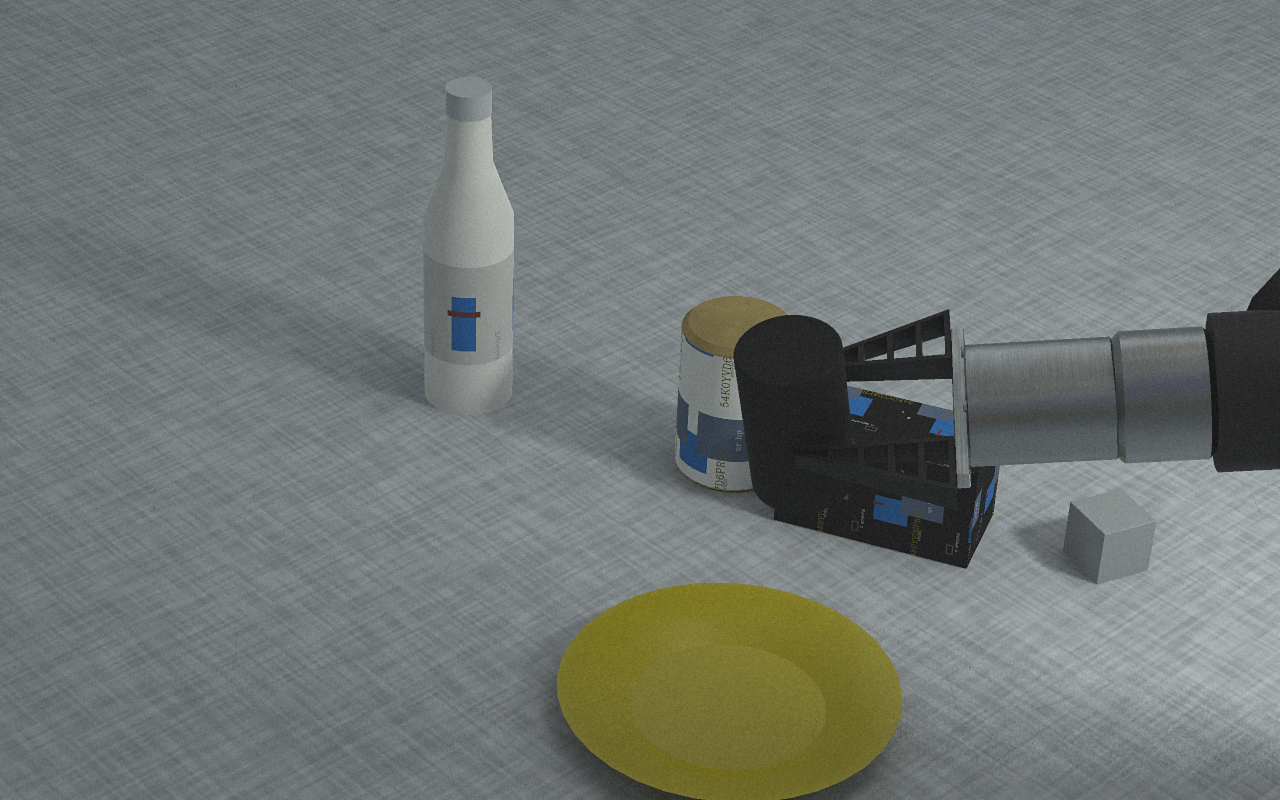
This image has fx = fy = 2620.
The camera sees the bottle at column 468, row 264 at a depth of 1.71 meters.
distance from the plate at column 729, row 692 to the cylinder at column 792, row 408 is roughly 0.46 meters
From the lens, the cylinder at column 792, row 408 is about 1.10 meters away.
